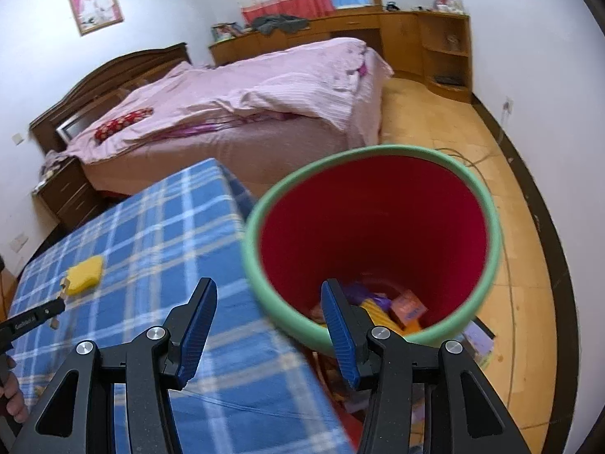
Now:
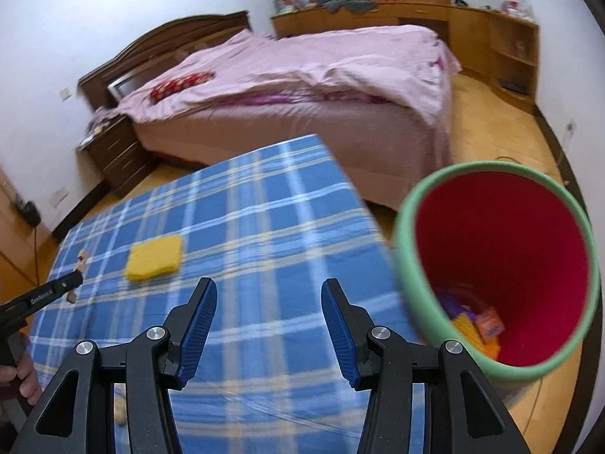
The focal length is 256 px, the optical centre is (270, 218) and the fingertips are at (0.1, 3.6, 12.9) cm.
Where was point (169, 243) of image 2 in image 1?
[93, 262]
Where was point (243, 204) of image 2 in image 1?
[147, 225]
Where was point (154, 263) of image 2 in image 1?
[82, 279]
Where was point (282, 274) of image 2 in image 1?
[165, 274]
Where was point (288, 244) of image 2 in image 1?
[172, 250]
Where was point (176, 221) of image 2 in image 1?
[101, 245]
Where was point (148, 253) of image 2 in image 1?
[79, 272]
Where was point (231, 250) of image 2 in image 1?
[134, 261]
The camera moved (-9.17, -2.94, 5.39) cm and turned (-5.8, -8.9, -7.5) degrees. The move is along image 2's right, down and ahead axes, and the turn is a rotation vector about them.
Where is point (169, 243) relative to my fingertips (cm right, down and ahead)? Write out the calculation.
Same point in image 1: (93, 262)
Lens distortion: too large to triangulate
Depth by eye ≈ 29.1 cm
Right of the camera ≈ -12.3 cm
Down from the camera ≈ 3.0 cm
From the fingertips = (right, down, depth) − fingertips = (-12.3, 3.0, 29.1) − (0.1, 3.6, 12.9) = (-12.4, -0.6, 16.2) cm
Between the fingers? no
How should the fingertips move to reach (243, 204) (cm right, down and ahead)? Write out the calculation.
Same point in image 1: (147, 225)
Lens distortion: too large to triangulate
Depth by eye ≈ 32.0 cm
Right of the camera = (x − centre x) × depth / focal length = (243 − 270) × 32.0 / 256 = -3.4 cm
Down from the camera = (y − centre y) × depth / focal length = (204 − 218) × 32.0 / 256 = -1.8 cm
From the fingertips = (right, down, depth) − fingertips = (-3.4, -1.8, 32.0) − (0.1, 3.6, 12.9) = (-3.5, -5.4, 19.1) cm
Between the fingers? no
